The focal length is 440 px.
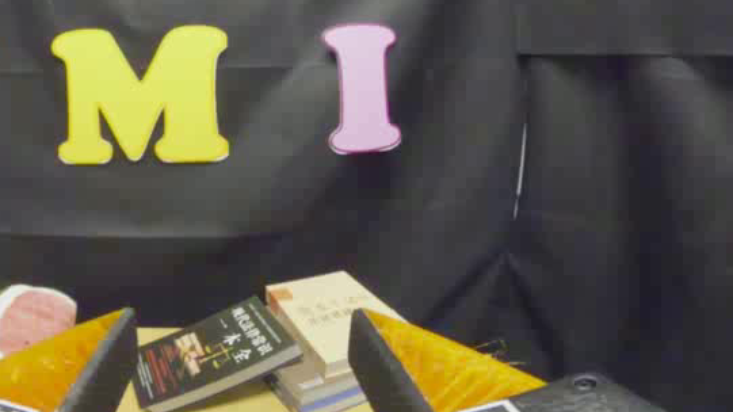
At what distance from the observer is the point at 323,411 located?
58.8 cm

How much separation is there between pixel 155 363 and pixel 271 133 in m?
0.57

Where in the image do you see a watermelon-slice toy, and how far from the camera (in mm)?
(21, 317), 527 mm

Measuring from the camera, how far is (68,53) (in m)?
0.67

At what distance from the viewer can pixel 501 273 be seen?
117.7 centimetres

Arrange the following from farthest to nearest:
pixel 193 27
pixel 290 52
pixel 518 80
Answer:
pixel 518 80
pixel 290 52
pixel 193 27

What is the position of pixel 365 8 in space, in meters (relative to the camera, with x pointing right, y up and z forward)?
(0.014, 0.488, 0.870)

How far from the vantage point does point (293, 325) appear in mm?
682

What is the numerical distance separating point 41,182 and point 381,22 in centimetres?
84.4

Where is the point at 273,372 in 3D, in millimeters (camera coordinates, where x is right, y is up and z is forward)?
(-126, -303, 628)

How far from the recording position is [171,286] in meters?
0.88

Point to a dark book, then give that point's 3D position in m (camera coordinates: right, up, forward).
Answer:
(216,354), at (-0.212, -0.274, 0.614)

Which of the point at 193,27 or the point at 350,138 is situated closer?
the point at 193,27

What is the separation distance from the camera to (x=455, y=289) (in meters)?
1.15

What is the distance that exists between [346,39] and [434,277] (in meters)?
0.70

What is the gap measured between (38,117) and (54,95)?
0.211ft

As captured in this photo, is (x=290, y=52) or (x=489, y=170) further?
(x=489, y=170)

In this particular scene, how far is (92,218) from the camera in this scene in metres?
0.78

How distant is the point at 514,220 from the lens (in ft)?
3.72
